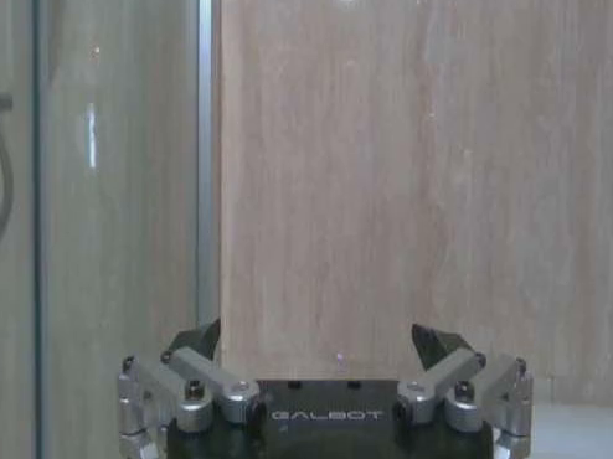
**Question:** Give the depth of point column 556, row 266 relative to the camera. Measure in centimeters. Round it.
**Answer:** 66cm.

**Question:** From where the camera stands, is point column 147, row 77 or point column 221, row 228 closer?
**Answer:** Point column 147, row 77.

**Question:** In this picture, how far from the camera is point column 480, row 107? Measure in centimeters. Round it.
**Answer:** 66cm.

**Question:** How much distance separates the camera from point column 279, row 299? Measure in centimeters. Round it.
**Answer:** 73cm.

**Question:** What's the range from the camera to point column 467, row 53? Measure in centimeters. Round it.
**Answer:** 66cm.

**Question:** Quick one: depth of point column 458, row 119? Measure in centimeters. Round it.
**Answer:** 67cm.

**Question:** I'm wondering how far point column 147, row 77 is from point column 467, row 53. Measure in centimeters. Round it.
**Answer:** 52cm.

